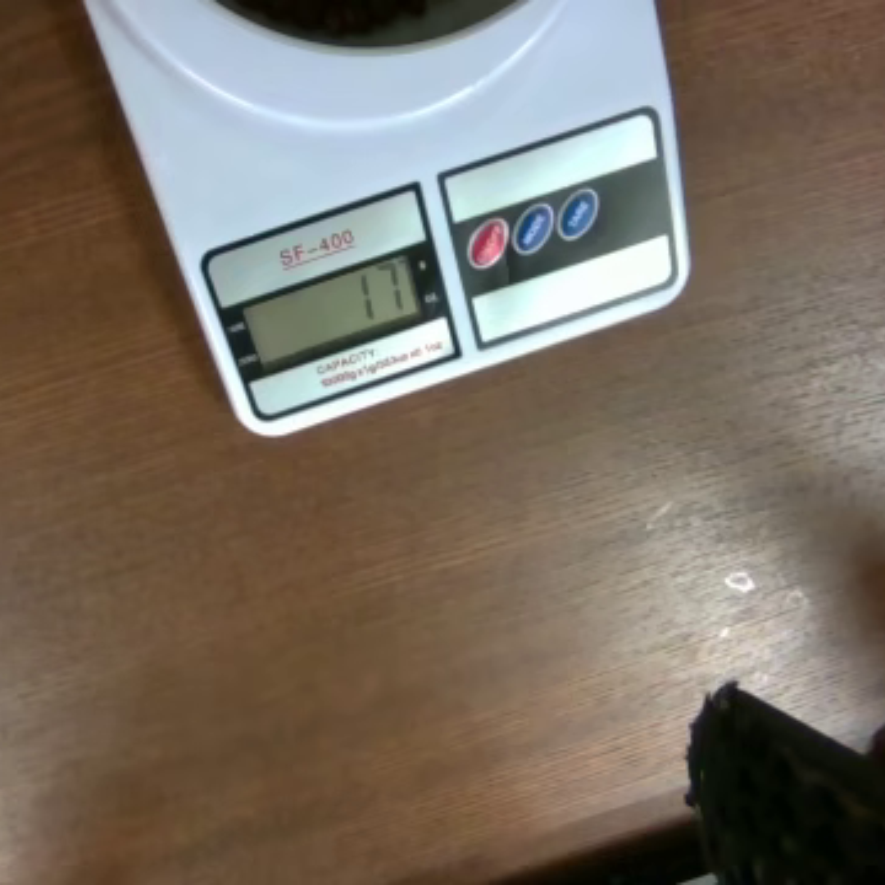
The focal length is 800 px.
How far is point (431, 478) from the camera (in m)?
0.281
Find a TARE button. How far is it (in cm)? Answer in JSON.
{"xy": [532, 234], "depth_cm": 24.3}
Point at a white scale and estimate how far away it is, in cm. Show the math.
Pixel: (416, 192)
Endpoints: (165, 224), (662, 59)
Apparent size = √((662 - 165)² + (224 - 59)²) = 524 px
True size ≈ 15.2 cm
Depth = focal length · true size / apparent size = 800 · 15.2 / 524 = 23.2 cm
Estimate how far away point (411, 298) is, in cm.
24.6
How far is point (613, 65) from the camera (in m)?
0.229
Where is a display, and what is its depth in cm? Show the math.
Pixel: (357, 303)
Endpoints: (255, 339), (412, 283)
Apparent size = √((412 - 255)² + (339 - 283)²) = 167 px
True size ≈ 5.1 cm
Depth = focal length · true size / apparent size = 800 · 5.1 / 167 = 24.4 cm
